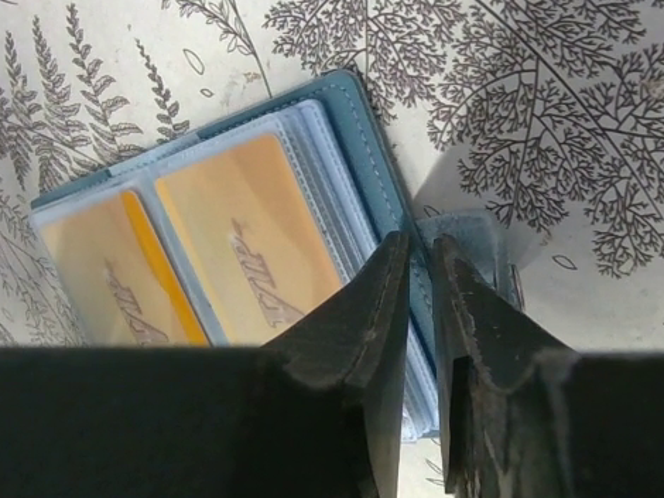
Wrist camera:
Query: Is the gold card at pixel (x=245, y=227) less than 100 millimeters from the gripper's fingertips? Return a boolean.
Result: True
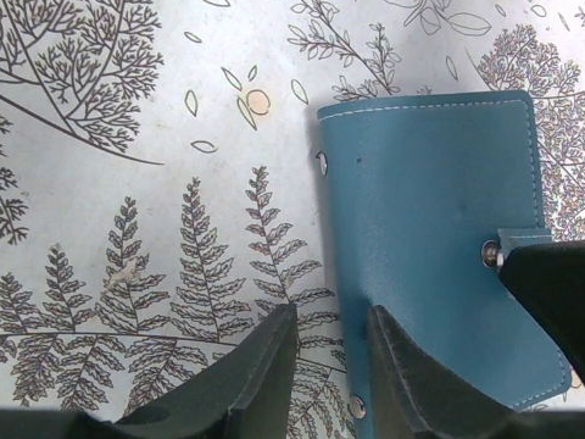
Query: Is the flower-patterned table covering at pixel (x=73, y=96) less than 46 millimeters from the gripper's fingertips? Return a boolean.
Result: False
